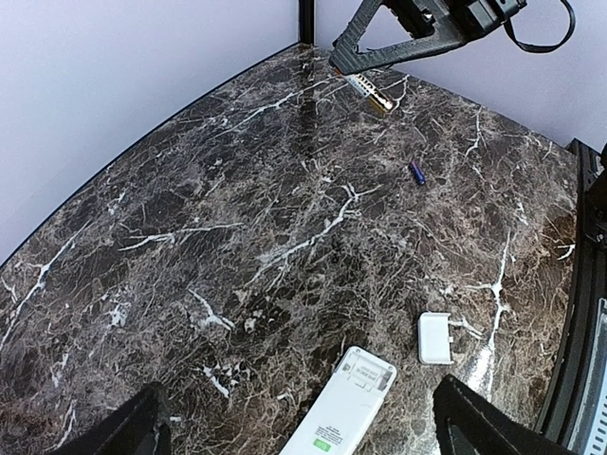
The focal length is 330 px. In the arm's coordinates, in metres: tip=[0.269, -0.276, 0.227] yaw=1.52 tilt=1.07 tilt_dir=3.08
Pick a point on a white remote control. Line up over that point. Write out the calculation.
White remote control: pixel (334, 427)
Where the gripper would land: (302, 427)
Offset right in the image: about 0.028 m
Offset up in the image: about -0.001 m
Image right, in the arm's axes = (cos(yaw), sin(yaw)) = (cos(1.52), sin(1.52)) = (0.051, 0.999)
Image up, in the arm's axes = (-sin(yaw), cos(yaw)) = (-0.999, 0.051)
Move = offset right * image right + offset up * image up = 0.028 * (0.051, 0.999) + (-0.001) * (-0.999, 0.051) = (0.002, 0.028) m
Goal = tip + move = (0.269, -0.276) + (0.002, 0.028) = (0.271, -0.248) m
Distance to move = sqrt(0.002^2 + 0.028^2) = 0.028 m
Already lined up (within 0.02 m)? 0.028 >= 0.02, so no
